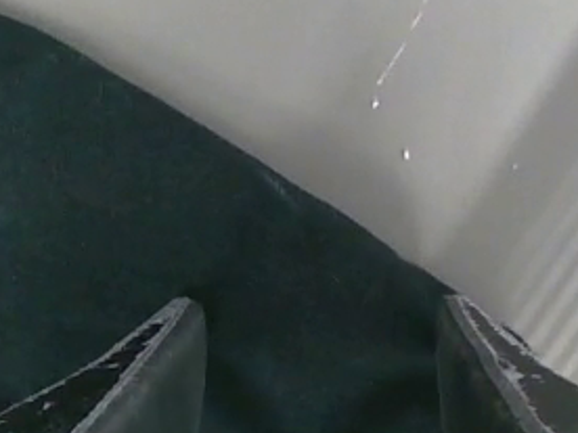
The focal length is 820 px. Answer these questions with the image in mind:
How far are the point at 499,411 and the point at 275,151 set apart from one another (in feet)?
0.22

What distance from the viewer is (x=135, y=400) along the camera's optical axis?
96 millimetres

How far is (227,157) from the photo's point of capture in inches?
5.44

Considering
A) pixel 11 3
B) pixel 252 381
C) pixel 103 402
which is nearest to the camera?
pixel 103 402

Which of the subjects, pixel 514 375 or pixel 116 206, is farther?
pixel 116 206

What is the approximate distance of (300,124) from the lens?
14.3cm

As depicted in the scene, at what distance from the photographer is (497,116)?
0.497 feet

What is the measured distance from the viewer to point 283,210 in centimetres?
14.3

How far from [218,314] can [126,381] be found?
4.8 centimetres

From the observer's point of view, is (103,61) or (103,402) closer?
(103,402)

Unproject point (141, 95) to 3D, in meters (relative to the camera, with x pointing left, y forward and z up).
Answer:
(0.023, 0.132, 0.019)

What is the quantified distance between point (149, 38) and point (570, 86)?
79 millimetres

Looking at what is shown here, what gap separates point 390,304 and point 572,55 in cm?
5.8

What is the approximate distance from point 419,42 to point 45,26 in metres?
0.06

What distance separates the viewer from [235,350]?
152 millimetres

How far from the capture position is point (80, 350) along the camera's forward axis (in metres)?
0.14

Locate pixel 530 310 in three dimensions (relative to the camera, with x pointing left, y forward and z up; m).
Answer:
(-0.051, 0.171, -0.020)

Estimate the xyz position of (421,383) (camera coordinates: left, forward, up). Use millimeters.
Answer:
(-26, 159, -33)

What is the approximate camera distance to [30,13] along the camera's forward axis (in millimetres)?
125

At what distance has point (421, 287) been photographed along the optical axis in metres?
0.15

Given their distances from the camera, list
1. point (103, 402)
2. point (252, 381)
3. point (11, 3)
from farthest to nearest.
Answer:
1. point (252, 381)
2. point (11, 3)
3. point (103, 402)

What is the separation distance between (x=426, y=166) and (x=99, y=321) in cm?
6.5

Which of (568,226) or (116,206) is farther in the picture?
(568,226)
